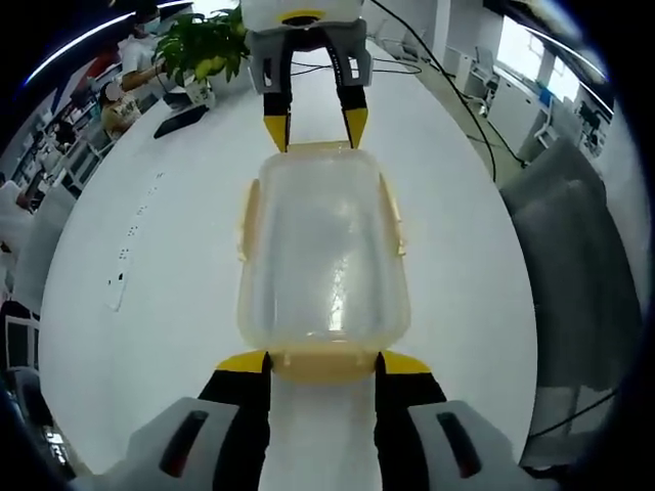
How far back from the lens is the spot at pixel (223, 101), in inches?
17.3 inches
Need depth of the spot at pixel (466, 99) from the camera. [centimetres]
224.0 centimetres
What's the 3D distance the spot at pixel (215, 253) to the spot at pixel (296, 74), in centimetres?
61.9 centimetres
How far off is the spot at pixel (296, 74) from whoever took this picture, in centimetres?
49.8 centimetres
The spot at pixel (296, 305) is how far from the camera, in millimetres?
176 millimetres
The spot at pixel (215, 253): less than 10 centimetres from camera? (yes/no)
no
